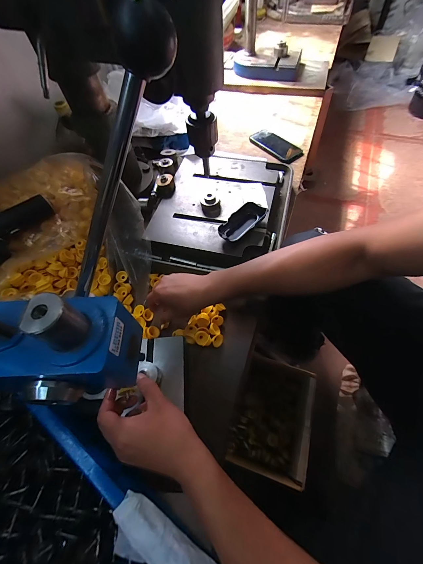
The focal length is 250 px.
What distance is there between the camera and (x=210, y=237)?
521mm

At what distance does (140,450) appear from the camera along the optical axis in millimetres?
283

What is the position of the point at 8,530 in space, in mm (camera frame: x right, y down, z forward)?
(-263, 320, 349)

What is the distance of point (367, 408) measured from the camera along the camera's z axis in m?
0.532

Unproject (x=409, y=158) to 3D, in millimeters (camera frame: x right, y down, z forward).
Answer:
(1047, -658, 1281)

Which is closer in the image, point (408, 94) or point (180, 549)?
point (180, 549)

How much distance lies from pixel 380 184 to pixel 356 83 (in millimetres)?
865

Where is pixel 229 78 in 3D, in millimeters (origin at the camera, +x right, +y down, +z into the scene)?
(74, -830, 979)

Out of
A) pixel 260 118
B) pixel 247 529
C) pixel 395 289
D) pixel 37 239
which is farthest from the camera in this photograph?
pixel 260 118

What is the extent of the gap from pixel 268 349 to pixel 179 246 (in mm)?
515

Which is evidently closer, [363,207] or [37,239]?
[37,239]

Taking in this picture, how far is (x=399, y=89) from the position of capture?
59.08 inches

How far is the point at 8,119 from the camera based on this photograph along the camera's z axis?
579mm

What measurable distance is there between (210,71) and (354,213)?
1.042 meters

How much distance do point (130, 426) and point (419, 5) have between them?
245.3 cm

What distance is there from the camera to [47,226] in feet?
1.669

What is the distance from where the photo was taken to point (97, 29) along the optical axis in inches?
11.71

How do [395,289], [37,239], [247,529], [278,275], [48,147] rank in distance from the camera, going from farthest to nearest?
[48,147] > [37,239] > [395,289] > [278,275] > [247,529]

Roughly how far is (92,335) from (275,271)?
0.866 ft

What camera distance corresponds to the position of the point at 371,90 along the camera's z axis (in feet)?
5.064

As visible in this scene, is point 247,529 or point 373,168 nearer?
point 247,529

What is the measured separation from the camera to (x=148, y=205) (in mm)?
582

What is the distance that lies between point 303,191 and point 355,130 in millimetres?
661
